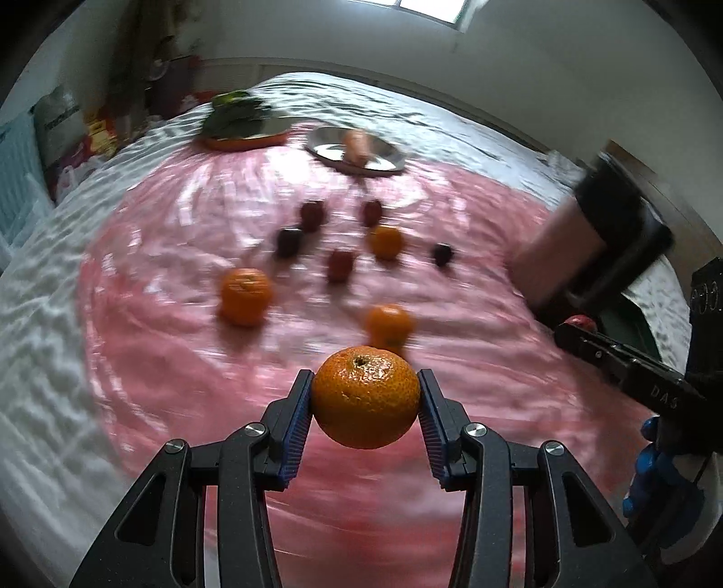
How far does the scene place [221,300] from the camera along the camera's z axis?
0.190 metres

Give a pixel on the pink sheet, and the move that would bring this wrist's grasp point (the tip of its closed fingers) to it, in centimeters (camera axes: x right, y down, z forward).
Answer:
[181,361], offset (-12.4, 0.4, 2.7)

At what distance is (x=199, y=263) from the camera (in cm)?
21.0

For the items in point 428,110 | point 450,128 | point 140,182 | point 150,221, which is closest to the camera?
point 150,221

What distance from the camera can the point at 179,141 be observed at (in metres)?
0.343

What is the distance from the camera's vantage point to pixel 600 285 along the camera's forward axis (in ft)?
0.667

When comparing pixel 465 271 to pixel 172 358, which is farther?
pixel 465 271

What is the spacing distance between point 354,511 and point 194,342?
152mm

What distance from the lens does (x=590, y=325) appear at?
0.514 ft

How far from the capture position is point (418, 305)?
248 millimetres

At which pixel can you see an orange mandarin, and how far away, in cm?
(365, 400), 9.2 cm

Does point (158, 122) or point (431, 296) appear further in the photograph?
point (158, 122)

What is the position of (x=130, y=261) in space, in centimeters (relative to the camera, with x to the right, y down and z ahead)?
(-21.3, -4.0, 18.6)

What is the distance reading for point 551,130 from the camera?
1452mm

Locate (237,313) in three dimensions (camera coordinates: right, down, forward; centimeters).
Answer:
(-9.2, 0.6, 18.8)

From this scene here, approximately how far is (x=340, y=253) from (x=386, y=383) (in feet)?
0.541

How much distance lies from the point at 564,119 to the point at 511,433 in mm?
2385

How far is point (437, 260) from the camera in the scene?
0.976 feet

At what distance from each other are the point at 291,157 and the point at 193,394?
1.128 ft
